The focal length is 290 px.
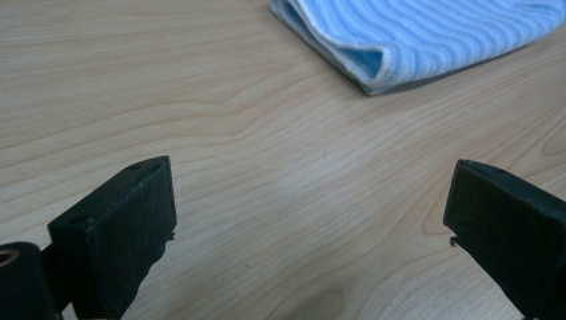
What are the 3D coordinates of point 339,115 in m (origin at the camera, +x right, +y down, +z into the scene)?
(0.035, -0.028, 0.182)

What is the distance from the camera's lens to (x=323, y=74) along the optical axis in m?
0.205

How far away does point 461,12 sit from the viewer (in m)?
0.258

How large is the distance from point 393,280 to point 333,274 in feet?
0.088

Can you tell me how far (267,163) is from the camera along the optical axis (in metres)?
0.153

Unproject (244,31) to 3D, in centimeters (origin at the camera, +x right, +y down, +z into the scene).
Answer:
(-2.9, -9.9, 22.2)

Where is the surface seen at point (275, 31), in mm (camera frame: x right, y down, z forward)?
(-6, -102, 228)

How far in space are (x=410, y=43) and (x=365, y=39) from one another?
3.4cm

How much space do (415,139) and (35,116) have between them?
0.700ft

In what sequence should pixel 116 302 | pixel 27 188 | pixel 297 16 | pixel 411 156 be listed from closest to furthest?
pixel 116 302
pixel 27 188
pixel 411 156
pixel 297 16

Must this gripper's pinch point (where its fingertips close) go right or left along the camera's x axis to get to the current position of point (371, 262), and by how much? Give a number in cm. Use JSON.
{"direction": "right", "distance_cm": 3.0}

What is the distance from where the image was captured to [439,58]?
0.195m

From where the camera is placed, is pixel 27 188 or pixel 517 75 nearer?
pixel 27 188

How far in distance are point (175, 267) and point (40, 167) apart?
0.082 m

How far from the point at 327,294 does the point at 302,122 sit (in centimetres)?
9.6

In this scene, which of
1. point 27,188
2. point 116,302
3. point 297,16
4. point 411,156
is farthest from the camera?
point 297,16

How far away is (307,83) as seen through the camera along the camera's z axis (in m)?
0.196

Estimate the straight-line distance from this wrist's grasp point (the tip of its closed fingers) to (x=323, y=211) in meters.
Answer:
0.034

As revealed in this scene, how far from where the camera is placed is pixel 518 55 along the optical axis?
25.8 centimetres

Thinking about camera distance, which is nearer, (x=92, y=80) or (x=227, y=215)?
(x=227, y=215)

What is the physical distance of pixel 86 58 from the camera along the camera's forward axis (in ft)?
0.593

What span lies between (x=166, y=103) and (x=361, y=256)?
13.4 centimetres

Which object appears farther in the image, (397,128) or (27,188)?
(397,128)

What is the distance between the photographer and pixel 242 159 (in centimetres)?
15.2

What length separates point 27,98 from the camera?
156 mm

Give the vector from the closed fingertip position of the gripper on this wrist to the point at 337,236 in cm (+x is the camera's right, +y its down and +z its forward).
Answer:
(1.5, 2.8, 2.0)

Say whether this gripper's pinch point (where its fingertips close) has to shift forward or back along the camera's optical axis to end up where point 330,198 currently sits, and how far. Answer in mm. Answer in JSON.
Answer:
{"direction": "forward", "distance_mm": 32}
